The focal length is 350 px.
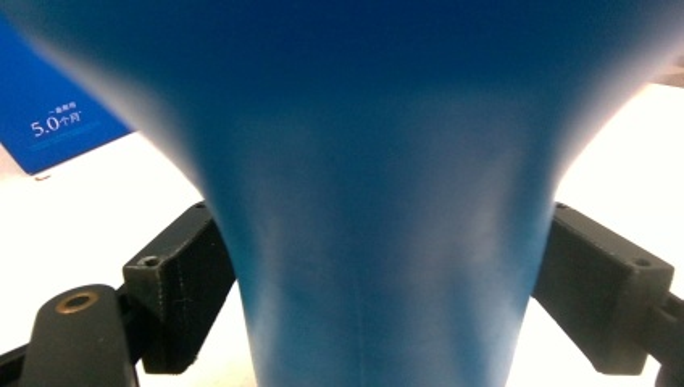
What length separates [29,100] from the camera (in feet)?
0.805

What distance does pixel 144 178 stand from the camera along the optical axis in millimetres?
252

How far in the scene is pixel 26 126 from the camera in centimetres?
25.0

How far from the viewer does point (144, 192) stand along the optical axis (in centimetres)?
23.8

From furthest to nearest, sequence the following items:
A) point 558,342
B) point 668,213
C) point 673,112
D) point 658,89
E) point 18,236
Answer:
point 658,89
point 673,112
point 18,236
point 668,213
point 558,342

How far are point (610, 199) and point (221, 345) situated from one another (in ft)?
0.725

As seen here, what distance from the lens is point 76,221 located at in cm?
22.0

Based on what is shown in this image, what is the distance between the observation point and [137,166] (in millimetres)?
263

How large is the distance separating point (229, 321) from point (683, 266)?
21.1cm

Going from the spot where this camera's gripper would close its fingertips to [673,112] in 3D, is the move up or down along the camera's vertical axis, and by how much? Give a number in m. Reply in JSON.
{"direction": "up", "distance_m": 0.069}

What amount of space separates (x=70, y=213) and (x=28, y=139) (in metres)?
0.079

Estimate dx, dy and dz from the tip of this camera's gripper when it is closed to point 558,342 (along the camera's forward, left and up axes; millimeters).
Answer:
(28, -79, -54)

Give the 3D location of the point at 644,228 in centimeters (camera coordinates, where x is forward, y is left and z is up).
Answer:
(18.2, -15.9, -1.8)

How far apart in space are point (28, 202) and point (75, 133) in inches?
2.51

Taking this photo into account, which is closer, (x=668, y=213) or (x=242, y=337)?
(x=242, y=337)

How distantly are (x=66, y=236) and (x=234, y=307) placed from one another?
0.415ft

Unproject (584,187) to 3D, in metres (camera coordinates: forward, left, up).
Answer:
(0.210, -0.147, 0.003)

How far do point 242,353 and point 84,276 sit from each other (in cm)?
10.5

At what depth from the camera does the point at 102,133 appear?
28.7cm

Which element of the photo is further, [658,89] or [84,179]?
[658,89]

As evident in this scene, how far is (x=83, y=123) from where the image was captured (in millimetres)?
274

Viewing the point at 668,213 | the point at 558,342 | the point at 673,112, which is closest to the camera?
the point at 558,342

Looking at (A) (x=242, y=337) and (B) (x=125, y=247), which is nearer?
(A) (x=242, y=337)

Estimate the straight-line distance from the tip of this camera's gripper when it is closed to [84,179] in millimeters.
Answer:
243

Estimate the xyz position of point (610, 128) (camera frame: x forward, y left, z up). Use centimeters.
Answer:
(25.7, -19.9, 4.8)

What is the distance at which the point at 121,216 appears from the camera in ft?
0.722

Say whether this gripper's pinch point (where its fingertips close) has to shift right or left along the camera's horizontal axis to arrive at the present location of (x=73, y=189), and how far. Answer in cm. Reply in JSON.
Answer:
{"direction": "left", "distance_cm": 19.9}
